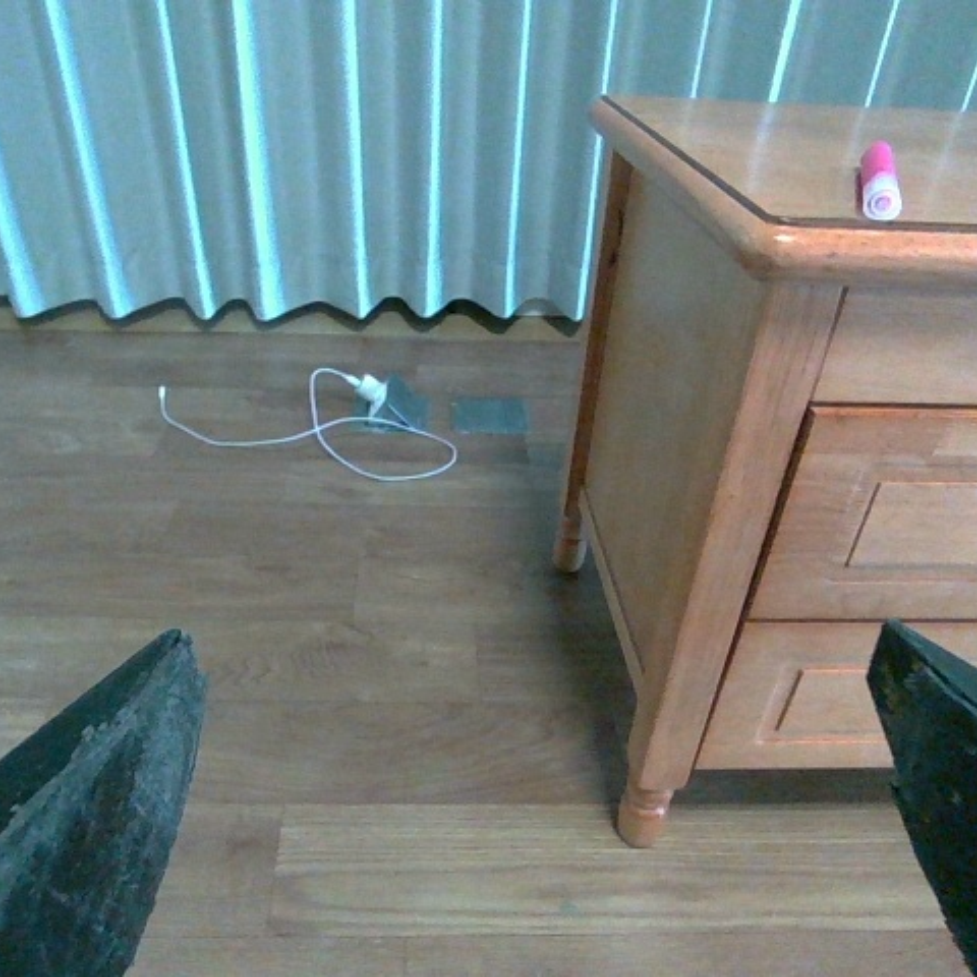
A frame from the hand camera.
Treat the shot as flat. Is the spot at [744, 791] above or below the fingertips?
Below.

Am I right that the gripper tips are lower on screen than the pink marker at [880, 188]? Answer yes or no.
Yes.

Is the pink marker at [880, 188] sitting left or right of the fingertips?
Right.

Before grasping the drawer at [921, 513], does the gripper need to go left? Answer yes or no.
No.

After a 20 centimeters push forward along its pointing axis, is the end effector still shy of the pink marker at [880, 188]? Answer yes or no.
Yes.

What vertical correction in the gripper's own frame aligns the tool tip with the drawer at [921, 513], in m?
0.168 meters down.

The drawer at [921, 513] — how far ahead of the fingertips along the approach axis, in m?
0.312 meters.

